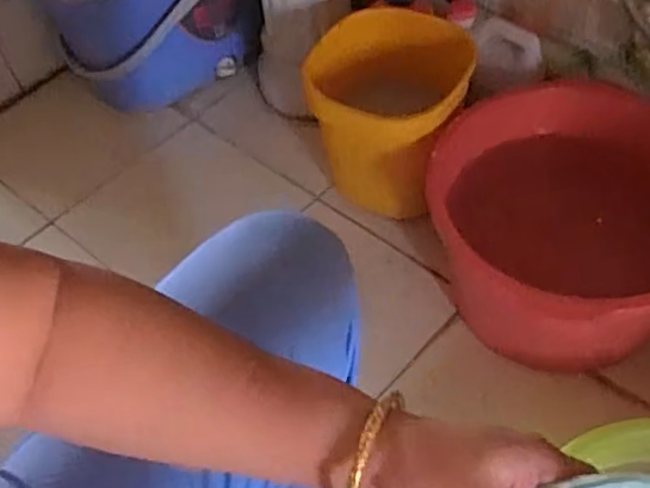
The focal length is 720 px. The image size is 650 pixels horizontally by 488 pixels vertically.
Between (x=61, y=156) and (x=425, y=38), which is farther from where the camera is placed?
(x=61, y=156)

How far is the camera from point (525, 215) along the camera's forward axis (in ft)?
3.772

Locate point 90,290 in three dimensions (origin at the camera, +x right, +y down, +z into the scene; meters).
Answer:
(-0.116, 0.024, 0.365)

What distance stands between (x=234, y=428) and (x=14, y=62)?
118.5cm

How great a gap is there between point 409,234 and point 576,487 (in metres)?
0.782

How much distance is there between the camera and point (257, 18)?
1251mm

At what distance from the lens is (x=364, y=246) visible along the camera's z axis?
111.8cm

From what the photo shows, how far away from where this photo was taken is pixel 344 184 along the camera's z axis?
108.9 centimetres

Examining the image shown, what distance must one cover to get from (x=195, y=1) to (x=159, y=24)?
8.0 centimetres

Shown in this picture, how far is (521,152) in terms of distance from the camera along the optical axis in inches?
43.88

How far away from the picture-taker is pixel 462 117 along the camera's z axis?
0.990 metres

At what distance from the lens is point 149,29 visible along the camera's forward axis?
127.4cm

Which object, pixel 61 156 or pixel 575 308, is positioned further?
pixel 61 156

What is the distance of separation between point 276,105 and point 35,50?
1.459 feet

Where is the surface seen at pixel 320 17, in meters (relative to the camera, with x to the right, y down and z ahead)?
(-0.004, -0.368, 1.201)

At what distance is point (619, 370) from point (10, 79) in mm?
1149

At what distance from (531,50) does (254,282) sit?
62.5cm

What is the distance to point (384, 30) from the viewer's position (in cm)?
103.2

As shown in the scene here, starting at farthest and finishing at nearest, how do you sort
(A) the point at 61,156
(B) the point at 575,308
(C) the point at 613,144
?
(A) the point at 61,156
(C) the point at 613,144
(B) the point at 575,308

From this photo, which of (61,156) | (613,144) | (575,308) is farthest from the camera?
(61,156)

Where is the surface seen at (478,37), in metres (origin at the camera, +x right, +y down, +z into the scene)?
(0.224, -0.295, 1.045)

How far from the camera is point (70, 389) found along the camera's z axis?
34.8 cm

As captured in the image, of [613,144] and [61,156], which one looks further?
[61,156]
